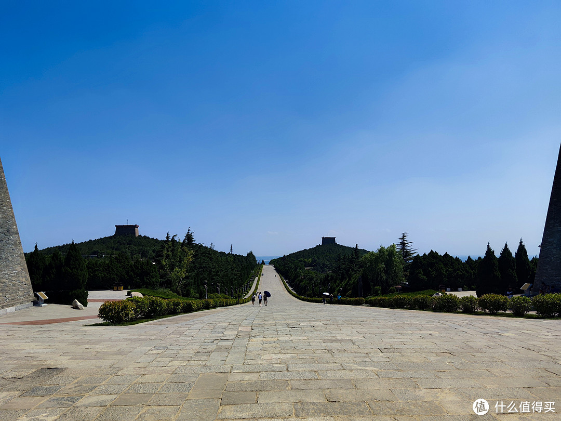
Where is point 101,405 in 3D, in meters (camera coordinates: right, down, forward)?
(-2.56, 2.79, 4.20)

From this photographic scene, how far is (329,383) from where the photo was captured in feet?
15.9

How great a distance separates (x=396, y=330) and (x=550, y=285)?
59.2 feet

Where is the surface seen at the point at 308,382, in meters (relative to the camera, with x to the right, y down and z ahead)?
(0.46, 2.87, 4.90)

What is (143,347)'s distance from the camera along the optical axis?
717 centimetres

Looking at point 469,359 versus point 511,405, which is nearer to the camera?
point 511,405

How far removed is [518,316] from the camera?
12.9 metres

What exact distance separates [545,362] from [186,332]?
879 centimetres

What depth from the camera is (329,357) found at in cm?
623

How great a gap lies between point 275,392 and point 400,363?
283cm

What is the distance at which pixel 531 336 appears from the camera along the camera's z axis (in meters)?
8.22

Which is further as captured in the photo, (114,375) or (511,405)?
(114,375)

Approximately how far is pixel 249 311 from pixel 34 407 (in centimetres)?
1490

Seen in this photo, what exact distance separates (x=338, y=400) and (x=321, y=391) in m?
0.37

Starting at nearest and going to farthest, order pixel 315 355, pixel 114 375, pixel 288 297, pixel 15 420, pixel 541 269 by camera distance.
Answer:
1. pixel 15 420
2. pixel 114 375
3. pixel 315 355
4. pixel 541 269
5. pixel 288 297

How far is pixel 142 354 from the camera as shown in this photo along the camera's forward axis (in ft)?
21.7

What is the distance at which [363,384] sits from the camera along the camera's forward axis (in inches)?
189

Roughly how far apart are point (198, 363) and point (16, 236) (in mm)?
21117

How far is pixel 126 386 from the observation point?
483 cm

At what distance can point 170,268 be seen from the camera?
44844 mm

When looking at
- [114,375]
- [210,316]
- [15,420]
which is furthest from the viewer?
[210,316]

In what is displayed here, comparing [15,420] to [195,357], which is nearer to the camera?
[15,420]

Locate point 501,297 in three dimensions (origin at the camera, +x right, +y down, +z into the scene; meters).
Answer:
(10.41, 4.07, 13.80)
